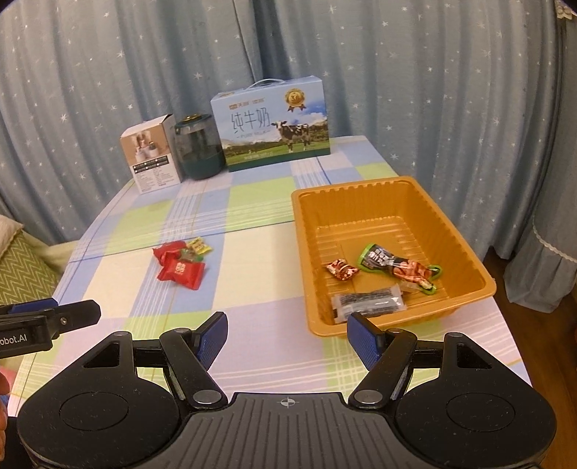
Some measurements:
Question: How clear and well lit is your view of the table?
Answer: The view is bright and mostly sharp, with soft, even light.

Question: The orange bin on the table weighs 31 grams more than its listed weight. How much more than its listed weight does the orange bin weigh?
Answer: 31 grams

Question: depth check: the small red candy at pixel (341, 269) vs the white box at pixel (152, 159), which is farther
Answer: the white box

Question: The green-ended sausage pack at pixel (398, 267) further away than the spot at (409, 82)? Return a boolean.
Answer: false

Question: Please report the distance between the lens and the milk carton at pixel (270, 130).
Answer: approx. 65.5 cm

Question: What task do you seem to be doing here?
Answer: Sorting snacks into a bin

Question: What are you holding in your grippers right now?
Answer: Nothing

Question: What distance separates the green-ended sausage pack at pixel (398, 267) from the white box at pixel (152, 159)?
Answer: approx. 65.5 cm

